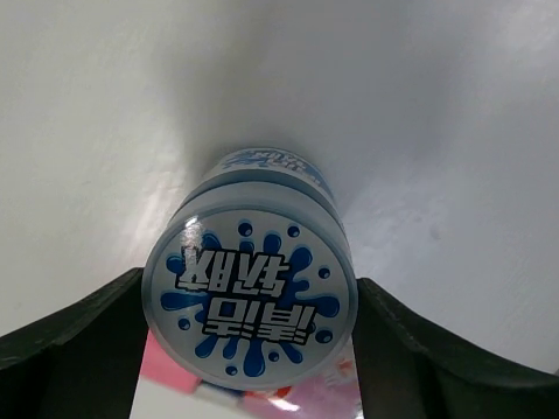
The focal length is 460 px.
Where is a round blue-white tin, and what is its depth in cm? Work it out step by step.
Position in the image: (249, 286)
Edge pixels: (176, 213), (346, 338)
Size in the image = √((346 - 176)² + (338 - 213)²) = 211 px
True size ≈ 6.1 cm
Distance from the camera = focal length · true size / size in the image = 460 · 6.1 / 211 = 13.3 cm
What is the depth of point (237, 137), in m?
0.20
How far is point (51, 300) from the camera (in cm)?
22.8
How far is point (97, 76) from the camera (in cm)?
18.5
